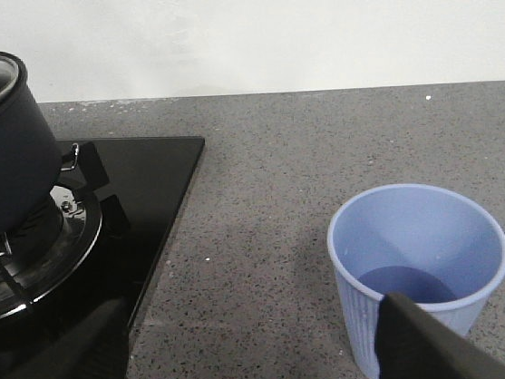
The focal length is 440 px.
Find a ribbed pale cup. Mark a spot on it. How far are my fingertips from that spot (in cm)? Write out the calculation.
Where the fingertips would meet: pixel (258, 328), depth ≈ 11.7 cm
Ribbed pale cup: pixel (418, 272), depth ≈ 27.2 cm
Ahead = object depth - fingertip depth = 27.2 - 11.7 = 15.5 cm
Right of the fingertips ≈ 9.9 cm
Down from the fingertips ≈ 0.7 cm
Straight-line distance = √(ahead² + right² + down²) = √(15.5² + 9.9² + 0.7²) = 18.4 cm
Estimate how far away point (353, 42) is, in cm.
48.2
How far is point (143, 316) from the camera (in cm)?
33.0
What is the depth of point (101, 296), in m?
0.342
